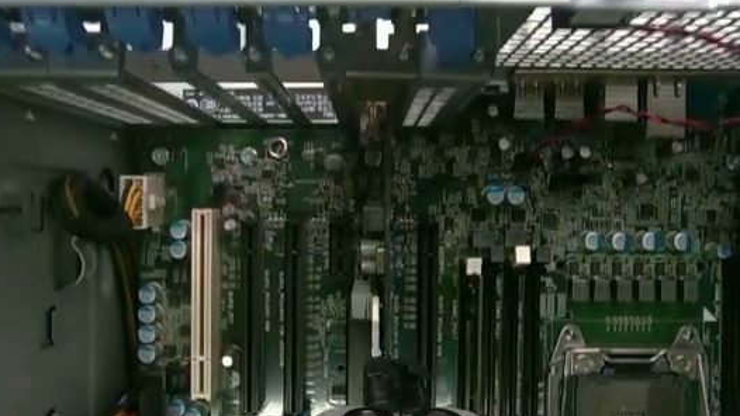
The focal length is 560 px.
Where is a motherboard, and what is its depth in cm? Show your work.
Pixel: (532, 260)
Edges: (140, 266), (729, 292)
Size in the image = √((729 - 140)² + (292 - 266)²) = 590 px
Actual size ≈ 27.7 cm
Depth = focal length · actual size / size in the image = 560 · 27.7 / 590 = 26.3 cm
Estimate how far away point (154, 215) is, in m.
0.248
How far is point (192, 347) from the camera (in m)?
0.250
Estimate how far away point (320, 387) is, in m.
0.259
